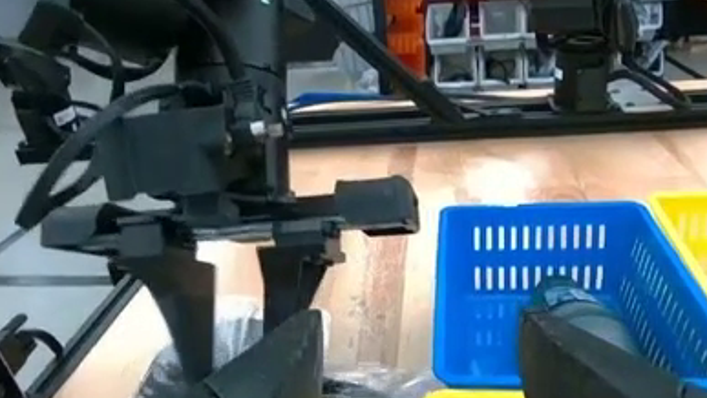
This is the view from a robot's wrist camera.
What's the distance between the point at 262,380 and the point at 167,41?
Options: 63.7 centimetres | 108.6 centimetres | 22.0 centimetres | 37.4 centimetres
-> 22.0 centimetres
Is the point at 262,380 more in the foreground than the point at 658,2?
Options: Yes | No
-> Yes
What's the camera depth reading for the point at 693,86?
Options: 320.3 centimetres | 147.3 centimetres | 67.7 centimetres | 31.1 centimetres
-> 67.7 centimetres
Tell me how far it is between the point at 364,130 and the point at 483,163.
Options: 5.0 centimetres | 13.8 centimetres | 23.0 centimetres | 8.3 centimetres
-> 13.8 centimetres
